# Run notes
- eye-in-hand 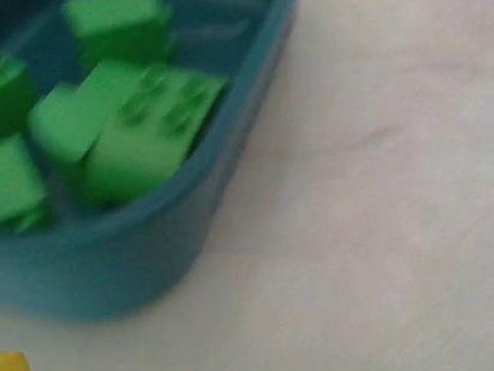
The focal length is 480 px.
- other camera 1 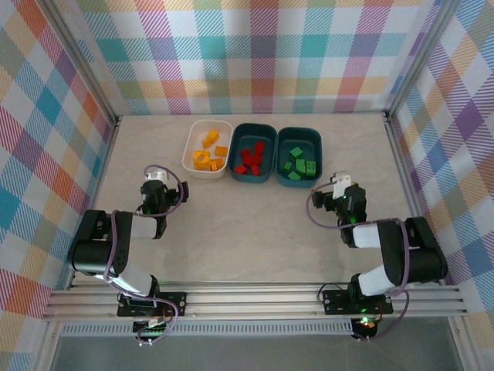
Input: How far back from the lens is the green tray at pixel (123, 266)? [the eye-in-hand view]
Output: ~126 mm.
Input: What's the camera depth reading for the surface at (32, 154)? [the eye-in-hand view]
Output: ~208 mm.
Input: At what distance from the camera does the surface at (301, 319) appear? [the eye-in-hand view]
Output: ~164 mm.
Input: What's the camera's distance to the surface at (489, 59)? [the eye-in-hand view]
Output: ~266 mm.
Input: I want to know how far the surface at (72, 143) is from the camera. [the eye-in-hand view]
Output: ~170 mm.
